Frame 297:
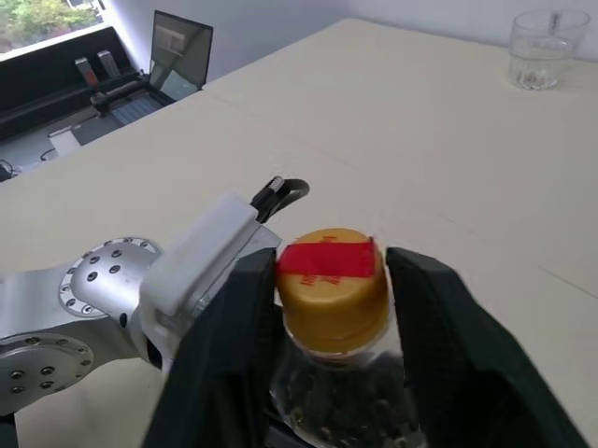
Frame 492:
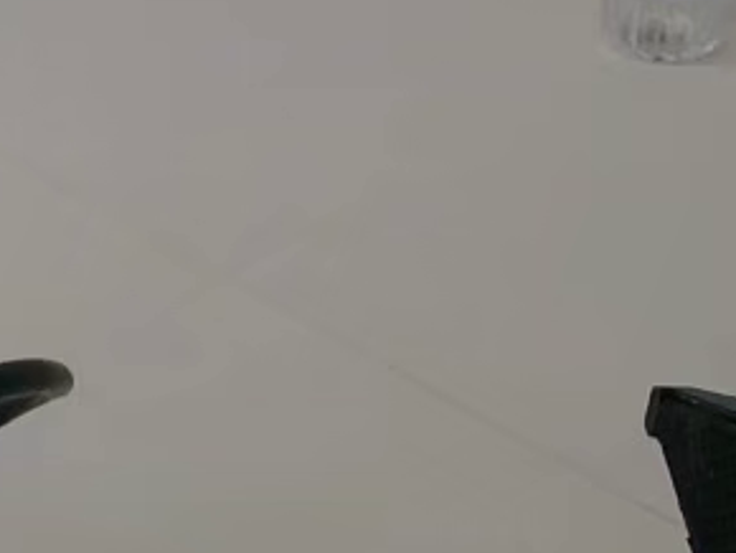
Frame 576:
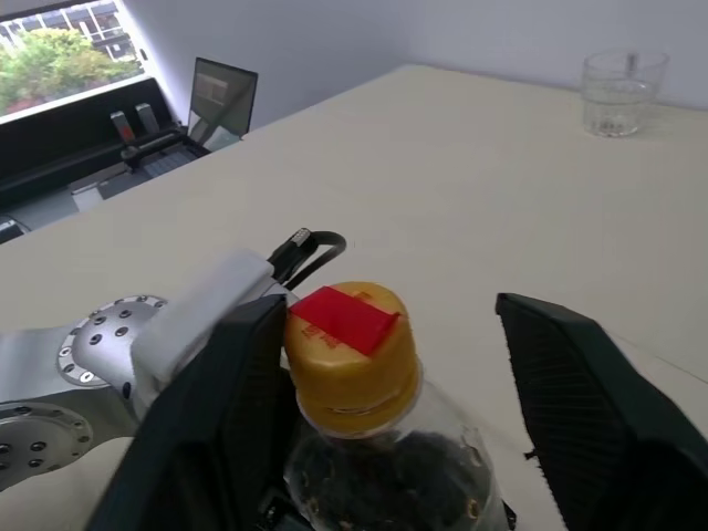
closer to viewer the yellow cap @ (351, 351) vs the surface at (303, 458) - the yellow cap @ (351, 351)
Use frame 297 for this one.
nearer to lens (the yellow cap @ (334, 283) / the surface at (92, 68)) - the yellow cap @ (334, 283)
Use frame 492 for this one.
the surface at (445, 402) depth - 13.9 inches
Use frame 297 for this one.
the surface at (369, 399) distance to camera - 3.8 inches
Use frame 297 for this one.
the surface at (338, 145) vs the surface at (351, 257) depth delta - 14.5 inches
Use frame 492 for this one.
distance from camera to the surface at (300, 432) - 13.4 inches
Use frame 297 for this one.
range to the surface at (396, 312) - 3.7 inches
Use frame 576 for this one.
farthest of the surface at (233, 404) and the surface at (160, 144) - the surface at (160, 144)
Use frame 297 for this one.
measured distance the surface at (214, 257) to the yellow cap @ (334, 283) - 2.0 inches
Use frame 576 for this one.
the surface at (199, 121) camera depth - 39.4 inches
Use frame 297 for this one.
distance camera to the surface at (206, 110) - 23.6 inches
